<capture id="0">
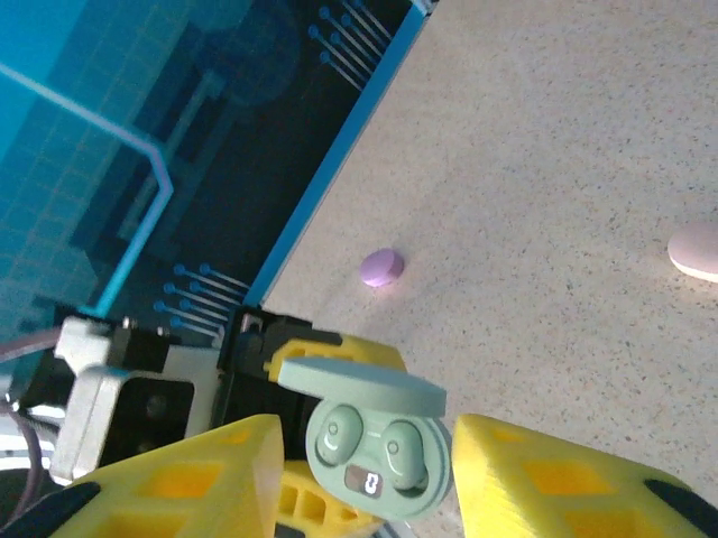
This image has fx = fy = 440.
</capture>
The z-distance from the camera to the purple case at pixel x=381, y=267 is 0.56 m.
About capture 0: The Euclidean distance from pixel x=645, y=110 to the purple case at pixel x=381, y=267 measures 0.32 m.
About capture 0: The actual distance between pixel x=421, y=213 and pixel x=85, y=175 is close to 0.49 m.
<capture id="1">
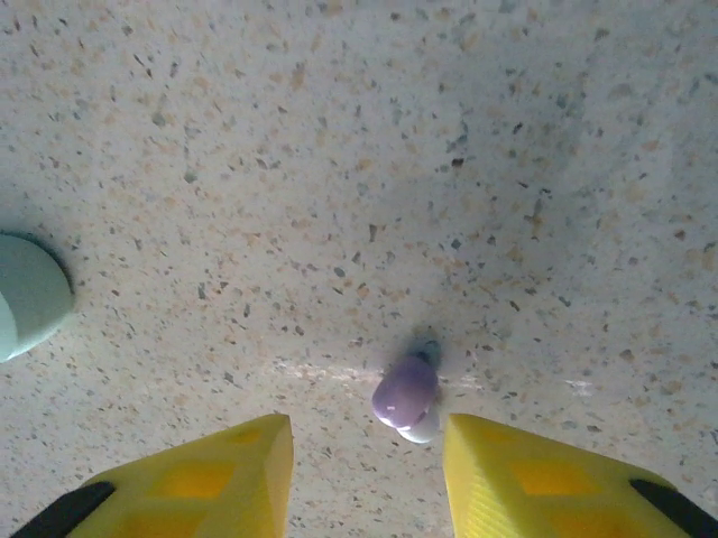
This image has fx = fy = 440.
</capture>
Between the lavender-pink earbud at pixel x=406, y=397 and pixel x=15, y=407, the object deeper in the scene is pixel x=15, y=407.
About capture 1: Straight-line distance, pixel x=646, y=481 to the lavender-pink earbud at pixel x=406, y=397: 0.06 m.
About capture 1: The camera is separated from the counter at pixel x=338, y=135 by 0.11 m.
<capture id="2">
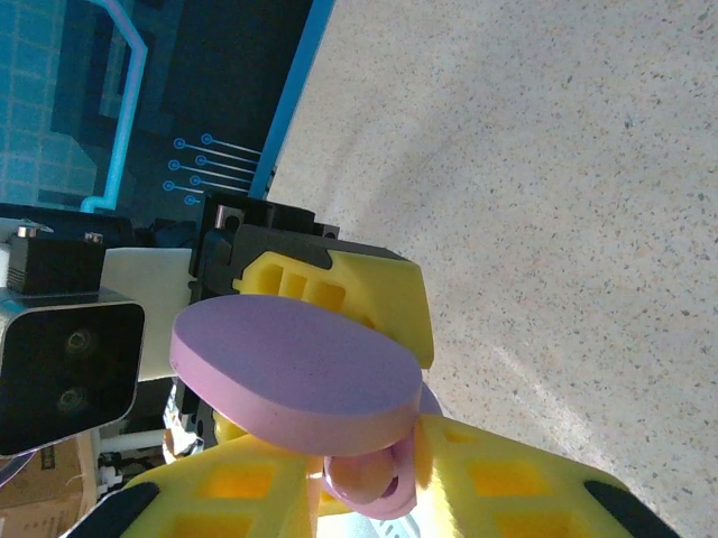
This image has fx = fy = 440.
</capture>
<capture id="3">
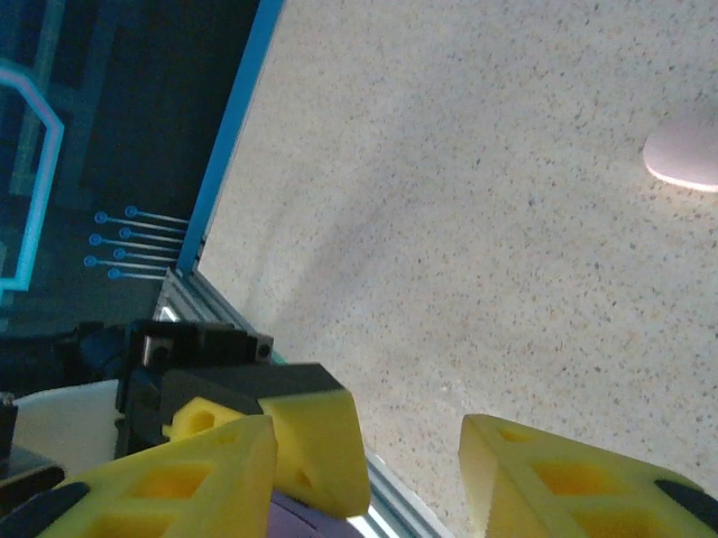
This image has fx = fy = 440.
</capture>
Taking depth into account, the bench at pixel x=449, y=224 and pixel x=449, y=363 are 0.13 m apart.
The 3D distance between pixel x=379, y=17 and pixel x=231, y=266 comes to 0.38 m.
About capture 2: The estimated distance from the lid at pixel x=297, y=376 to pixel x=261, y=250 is 0.07 m.
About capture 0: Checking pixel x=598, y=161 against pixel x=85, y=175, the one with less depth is pixel x=598, y=161.
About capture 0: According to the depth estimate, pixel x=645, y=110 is 0.42 m from the camera.
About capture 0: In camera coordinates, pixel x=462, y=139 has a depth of 0.58 m.
